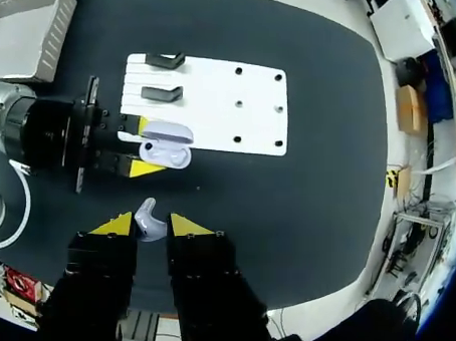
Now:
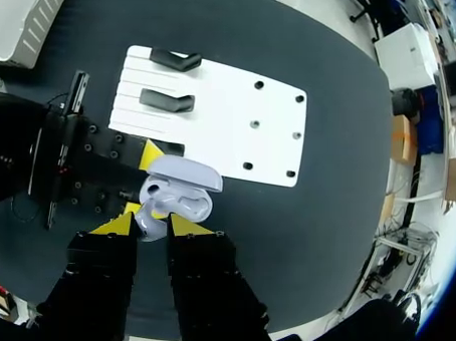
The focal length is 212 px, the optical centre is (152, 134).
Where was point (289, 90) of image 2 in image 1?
[268, 71]
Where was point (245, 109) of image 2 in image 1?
[229, 93]
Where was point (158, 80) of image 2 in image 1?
[154, 79]
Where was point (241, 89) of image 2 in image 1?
[223, 76]
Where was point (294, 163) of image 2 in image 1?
[281, 134]
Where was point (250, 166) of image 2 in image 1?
[239, 140]
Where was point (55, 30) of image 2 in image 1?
[66, 49]
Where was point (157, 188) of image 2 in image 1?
[150, 145]
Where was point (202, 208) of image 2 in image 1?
[182, 155]
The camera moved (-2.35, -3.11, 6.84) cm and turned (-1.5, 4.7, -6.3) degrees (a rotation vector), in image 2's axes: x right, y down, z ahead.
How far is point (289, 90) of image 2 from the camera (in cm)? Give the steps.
Same point in image 1: (268, 71)
Lens distortion: too large to triangulate
Depth by eye ≈ 28.4 cm
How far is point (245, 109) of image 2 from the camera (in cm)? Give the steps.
Same point in image 1: (229, 93)
Lens distortion: too large to triangulate
Depth by eye ≈ 28.4 cm
